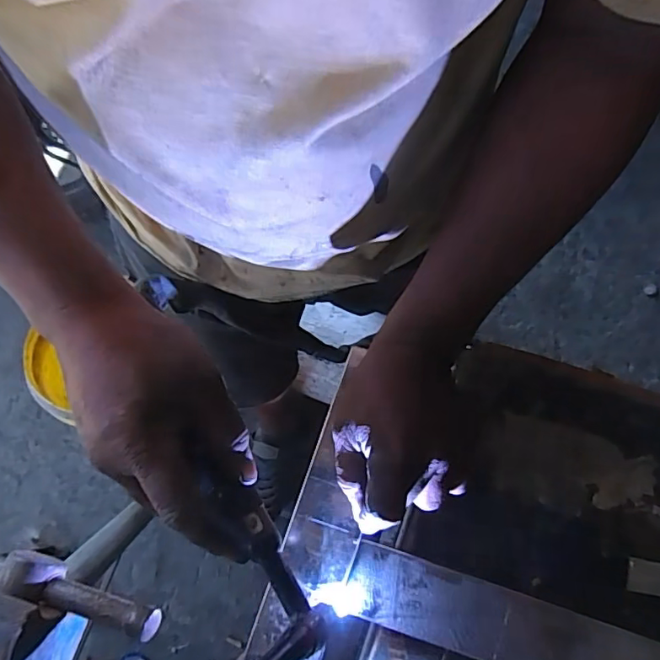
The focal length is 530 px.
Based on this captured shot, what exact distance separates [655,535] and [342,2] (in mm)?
401

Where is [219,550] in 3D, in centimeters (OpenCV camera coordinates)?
(-5.7, 11.5, 26.6)

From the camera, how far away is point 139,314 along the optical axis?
28.2cm

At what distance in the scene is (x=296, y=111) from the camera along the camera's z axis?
0.838 ft

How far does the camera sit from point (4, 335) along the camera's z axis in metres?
1.23

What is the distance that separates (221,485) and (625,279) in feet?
3.86

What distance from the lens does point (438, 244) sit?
337 mm

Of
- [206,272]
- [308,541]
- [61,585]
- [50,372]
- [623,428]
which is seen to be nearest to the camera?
[61,585]

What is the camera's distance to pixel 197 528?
261 millimetres

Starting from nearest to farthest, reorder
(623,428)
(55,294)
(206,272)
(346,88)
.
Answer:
(346,88) < (55,294) < (623,428) < (206,272)

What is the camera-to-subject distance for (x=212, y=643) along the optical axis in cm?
99.9

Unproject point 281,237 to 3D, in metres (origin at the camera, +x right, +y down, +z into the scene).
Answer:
(-0.029, -0.056, 0.348)

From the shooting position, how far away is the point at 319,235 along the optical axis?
0.35m

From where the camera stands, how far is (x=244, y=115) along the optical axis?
0.855ft

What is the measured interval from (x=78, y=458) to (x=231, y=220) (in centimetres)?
102.8

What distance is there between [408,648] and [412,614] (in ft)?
0.20

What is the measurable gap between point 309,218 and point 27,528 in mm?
1099

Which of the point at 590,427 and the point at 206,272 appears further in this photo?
the point at 206,272

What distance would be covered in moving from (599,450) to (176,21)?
386mm

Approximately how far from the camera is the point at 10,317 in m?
1.24

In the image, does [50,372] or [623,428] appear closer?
[623,428]

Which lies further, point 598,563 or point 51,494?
point 51,494

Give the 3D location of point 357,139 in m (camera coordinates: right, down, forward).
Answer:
(0.015, -0.093, 0.278)
